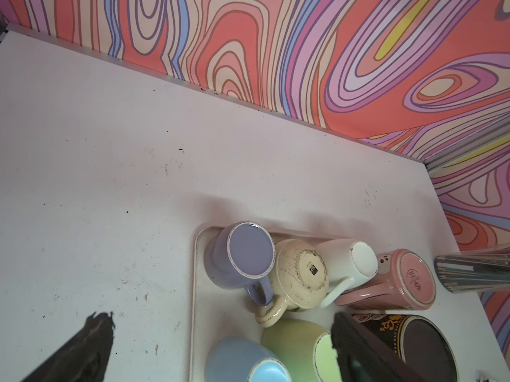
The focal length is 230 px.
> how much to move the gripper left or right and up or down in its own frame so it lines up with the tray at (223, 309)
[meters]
right 0.005 meters / down 0.211 meters
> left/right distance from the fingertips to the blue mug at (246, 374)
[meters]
right 0.027 meters
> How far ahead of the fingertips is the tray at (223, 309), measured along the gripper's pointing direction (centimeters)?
roughly 17.8 centimeters
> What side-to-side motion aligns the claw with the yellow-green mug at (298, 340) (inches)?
right 4.0 inches
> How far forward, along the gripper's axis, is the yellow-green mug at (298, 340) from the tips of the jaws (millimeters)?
roughly 124 millimeters
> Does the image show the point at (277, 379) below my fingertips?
yes
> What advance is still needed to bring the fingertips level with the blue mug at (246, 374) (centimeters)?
roughly 7.3 centimeters
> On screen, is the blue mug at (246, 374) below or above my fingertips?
below
